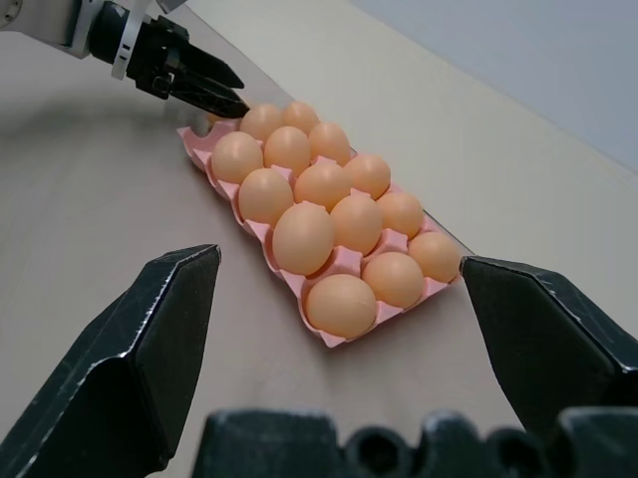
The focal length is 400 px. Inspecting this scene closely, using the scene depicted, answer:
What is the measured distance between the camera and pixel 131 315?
6.3 cm

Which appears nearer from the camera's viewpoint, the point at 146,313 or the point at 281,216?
the point at 146,313

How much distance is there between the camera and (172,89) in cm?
33.2

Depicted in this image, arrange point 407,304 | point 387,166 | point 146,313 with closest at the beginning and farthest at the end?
point 146,313
point 407,304
point 387,166

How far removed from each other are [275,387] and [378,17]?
69.3cm

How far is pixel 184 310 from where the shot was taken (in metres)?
0.075

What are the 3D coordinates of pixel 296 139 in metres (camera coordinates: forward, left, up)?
(0.327, 0.014, 0.082)

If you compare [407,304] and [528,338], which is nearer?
[528,338]

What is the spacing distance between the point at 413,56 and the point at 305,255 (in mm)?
512

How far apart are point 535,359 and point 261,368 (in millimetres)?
196

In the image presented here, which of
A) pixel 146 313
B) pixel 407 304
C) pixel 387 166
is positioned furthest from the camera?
pixel 387 166

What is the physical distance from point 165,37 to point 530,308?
345 millimetres

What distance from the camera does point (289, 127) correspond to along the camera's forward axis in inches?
13.13

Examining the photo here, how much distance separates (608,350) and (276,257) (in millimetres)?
213

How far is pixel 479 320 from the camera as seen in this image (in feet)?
0.309

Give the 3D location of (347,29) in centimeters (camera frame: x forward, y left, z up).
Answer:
(62.6, -5.4, 33.5)

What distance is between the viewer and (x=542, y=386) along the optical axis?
7.1 centimetres

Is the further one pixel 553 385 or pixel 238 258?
pixel 238 258

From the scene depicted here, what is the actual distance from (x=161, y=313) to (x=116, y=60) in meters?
0.325

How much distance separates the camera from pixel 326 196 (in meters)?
0.297

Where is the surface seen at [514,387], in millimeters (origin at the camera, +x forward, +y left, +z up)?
(80, -41, -31)

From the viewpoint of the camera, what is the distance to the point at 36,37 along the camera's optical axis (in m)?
0.298

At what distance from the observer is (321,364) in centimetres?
25.5
